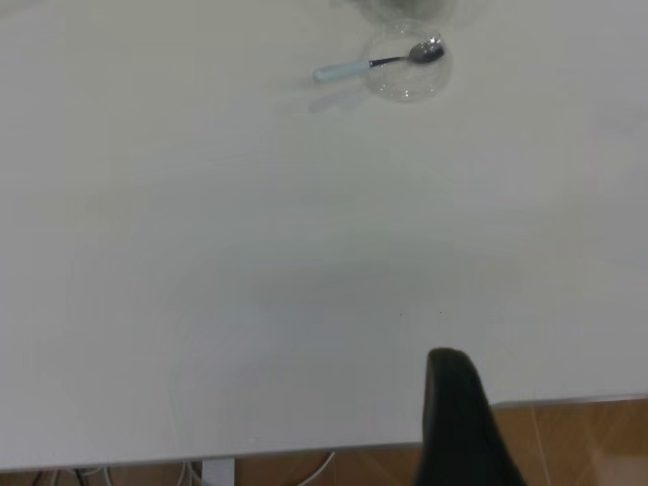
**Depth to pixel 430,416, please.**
Approx. 10.3 centimeters.

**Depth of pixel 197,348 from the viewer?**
Approx. 47.6 centimeters.

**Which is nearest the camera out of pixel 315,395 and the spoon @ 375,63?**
Pixel 315,395.

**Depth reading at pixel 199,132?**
Approx. 56.2 centimeters.

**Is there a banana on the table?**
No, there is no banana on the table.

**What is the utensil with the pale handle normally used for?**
It is a spoon, normally used for stirring, scooping or eating food.

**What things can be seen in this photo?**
There is a white table, a spoon with a pale blue handle on a clear glass dish, part of another clear item at the top edge, a dark gripper finger, and some cables over a brown floor.

